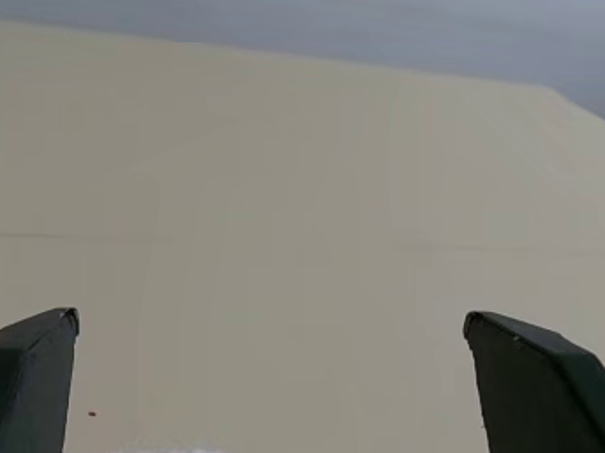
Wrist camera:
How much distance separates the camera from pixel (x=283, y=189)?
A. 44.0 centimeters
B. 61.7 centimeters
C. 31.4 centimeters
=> B
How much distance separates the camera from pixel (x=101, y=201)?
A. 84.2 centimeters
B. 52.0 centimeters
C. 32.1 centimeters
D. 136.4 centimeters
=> B
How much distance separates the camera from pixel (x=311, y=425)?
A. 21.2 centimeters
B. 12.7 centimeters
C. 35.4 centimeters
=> C
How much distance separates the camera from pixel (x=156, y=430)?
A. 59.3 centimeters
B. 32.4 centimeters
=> B
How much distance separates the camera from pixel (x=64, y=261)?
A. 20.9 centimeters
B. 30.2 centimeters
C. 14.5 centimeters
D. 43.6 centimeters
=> D
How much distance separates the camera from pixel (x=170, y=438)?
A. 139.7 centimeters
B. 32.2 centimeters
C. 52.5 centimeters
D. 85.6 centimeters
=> B
